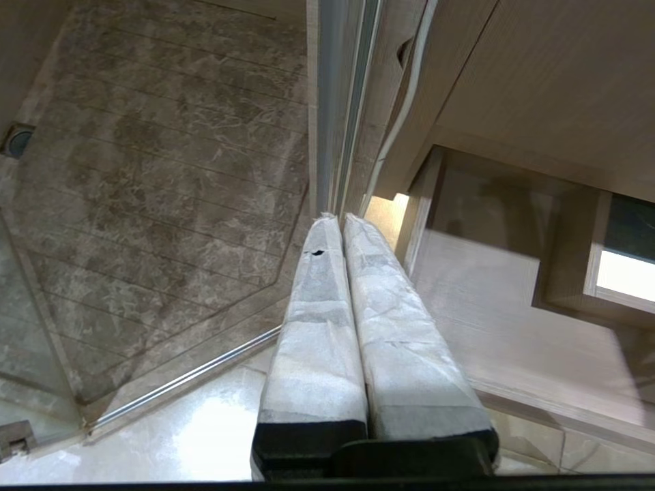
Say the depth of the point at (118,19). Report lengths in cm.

115.7cm

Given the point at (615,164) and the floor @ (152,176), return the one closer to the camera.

the point at (615,164)

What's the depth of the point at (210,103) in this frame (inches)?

43.7in

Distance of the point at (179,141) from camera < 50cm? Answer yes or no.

no

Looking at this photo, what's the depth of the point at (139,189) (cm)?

103.7cm

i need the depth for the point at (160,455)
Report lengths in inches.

36.1in

